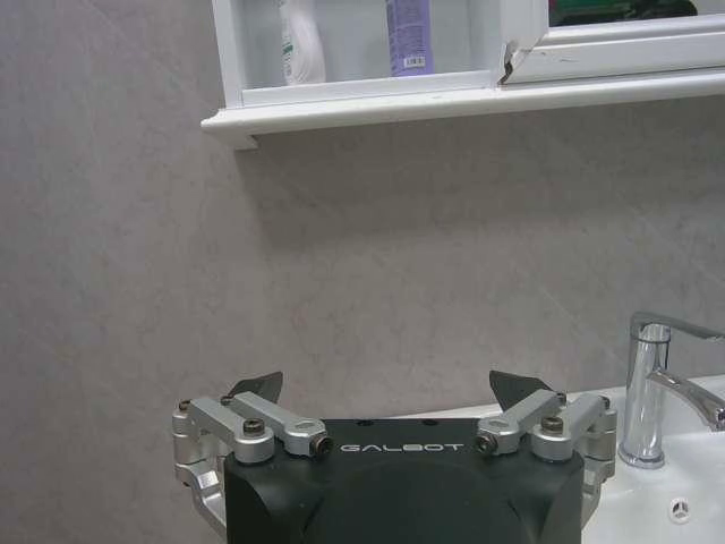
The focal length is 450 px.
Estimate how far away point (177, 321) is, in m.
0.572
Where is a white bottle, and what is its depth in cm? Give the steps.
Pixel: (303, 59)
Edge pixels: (282, 43), (319, 39)
Size in the image = √((319 − 282)² + (43 − 39)²) = 37 px
Physical size ≈ 3.8 cm
Depth = focal length × physical size ÷ size in the image = 450 × 3.8 ÷ 37 = 46.2 cm
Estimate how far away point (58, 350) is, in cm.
57.2
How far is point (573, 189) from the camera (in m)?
0.579
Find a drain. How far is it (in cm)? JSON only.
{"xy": [677, 512], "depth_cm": 51.6}
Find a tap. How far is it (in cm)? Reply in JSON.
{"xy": [650, 379], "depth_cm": 52.9}
